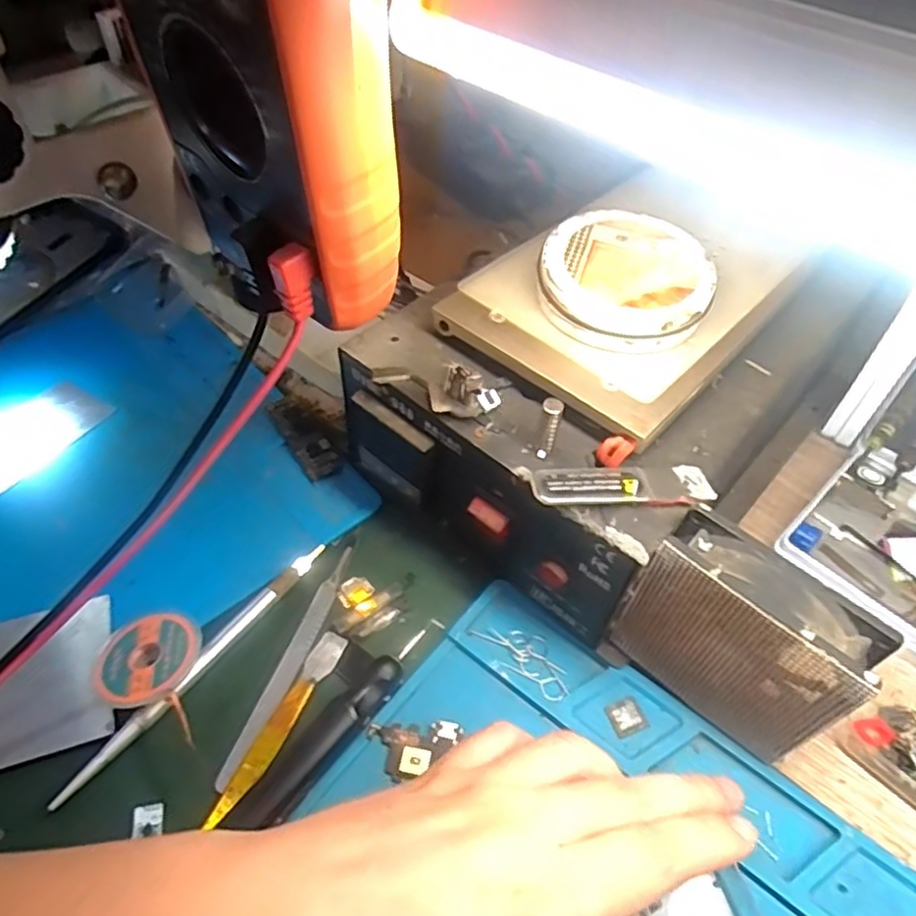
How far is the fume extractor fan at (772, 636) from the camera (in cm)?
26.3
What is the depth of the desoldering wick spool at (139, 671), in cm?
28.4
